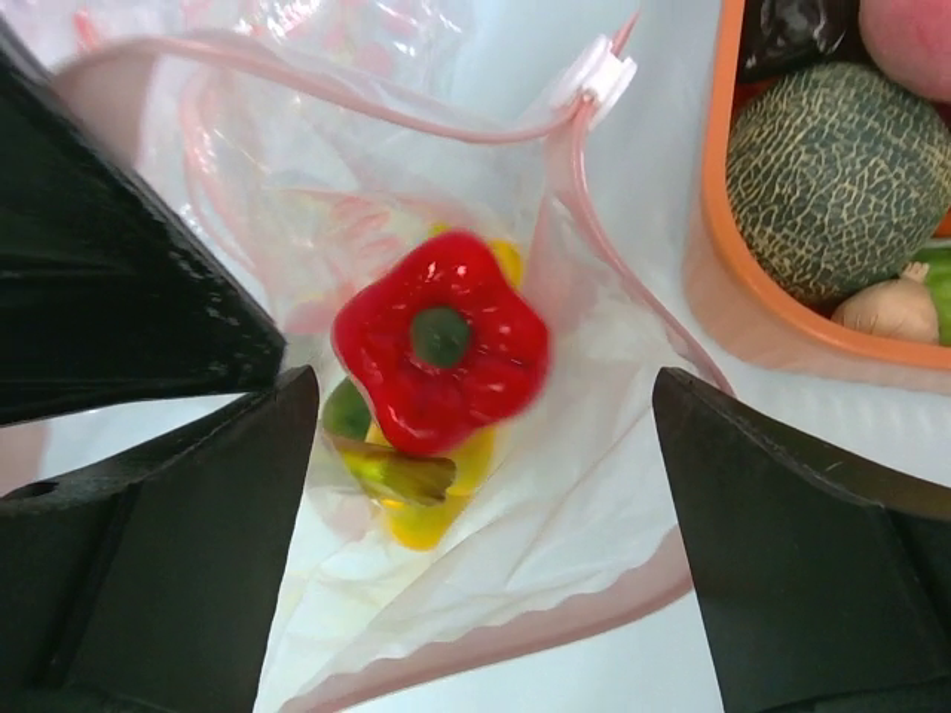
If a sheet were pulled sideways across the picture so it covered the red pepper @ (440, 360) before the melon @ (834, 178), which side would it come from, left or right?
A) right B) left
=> B
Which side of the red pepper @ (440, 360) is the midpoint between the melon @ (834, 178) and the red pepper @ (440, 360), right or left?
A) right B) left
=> A
